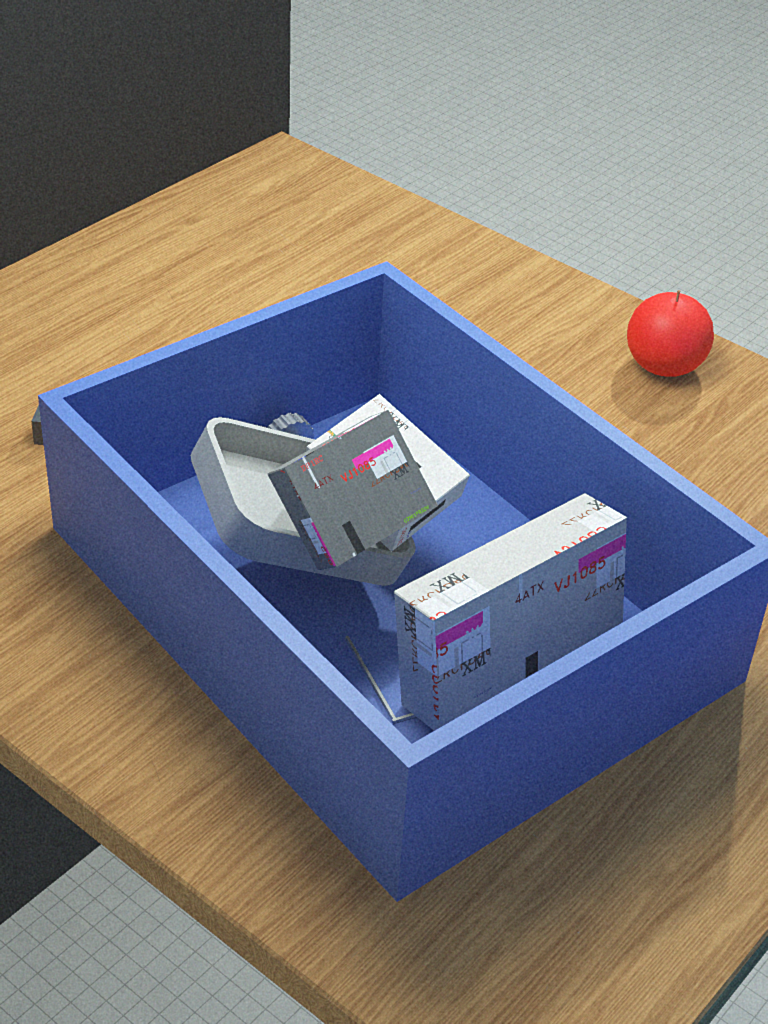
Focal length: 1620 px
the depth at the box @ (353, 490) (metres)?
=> 1.02m.
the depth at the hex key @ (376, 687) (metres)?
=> Close to 1.06m.
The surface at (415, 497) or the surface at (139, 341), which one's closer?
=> That would be the surface at (415, 497).
